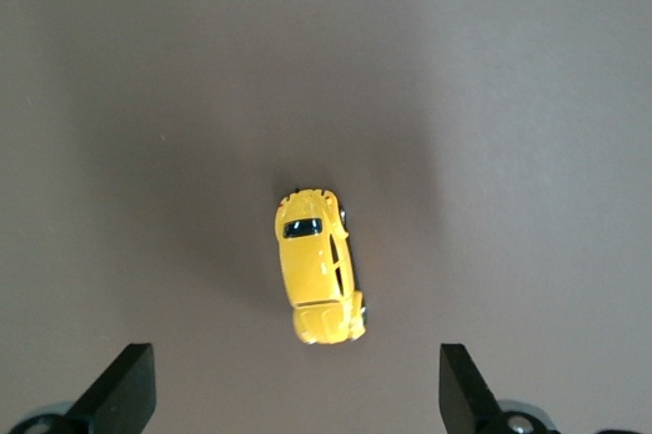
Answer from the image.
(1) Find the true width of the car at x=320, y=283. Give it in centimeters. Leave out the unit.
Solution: 4.7
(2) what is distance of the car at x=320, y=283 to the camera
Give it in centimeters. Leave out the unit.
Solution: 29.9
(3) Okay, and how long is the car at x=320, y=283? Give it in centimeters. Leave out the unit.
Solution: 10.5
